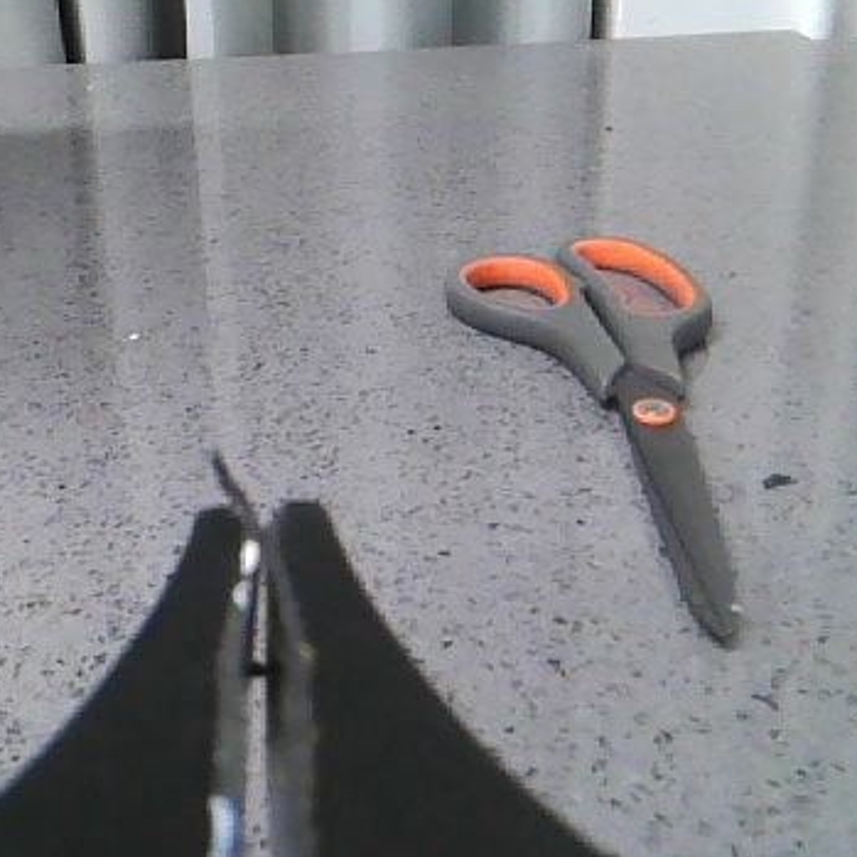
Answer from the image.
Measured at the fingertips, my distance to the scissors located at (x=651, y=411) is two hundred eighteen millimetres.
